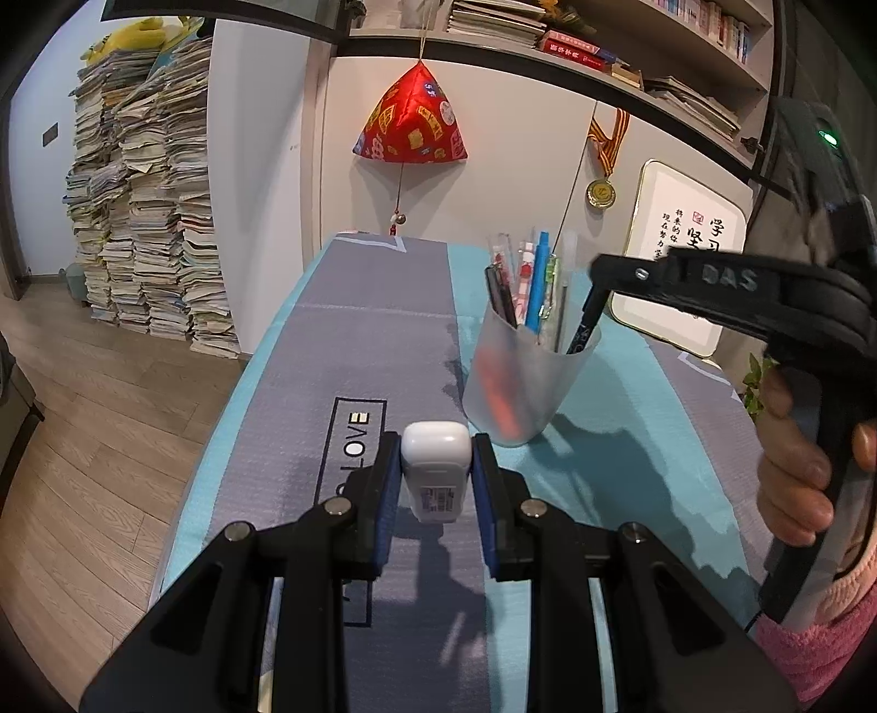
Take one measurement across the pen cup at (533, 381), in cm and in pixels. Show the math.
Real size ≈ 6.8 cm
Opposite edges: (471, 364), (568, 391)
Size in pixels = √((568 - 471)² + (391 - 364)²) = 101 px
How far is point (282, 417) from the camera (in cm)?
22.3
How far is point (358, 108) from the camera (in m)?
0.499
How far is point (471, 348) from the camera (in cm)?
31.4
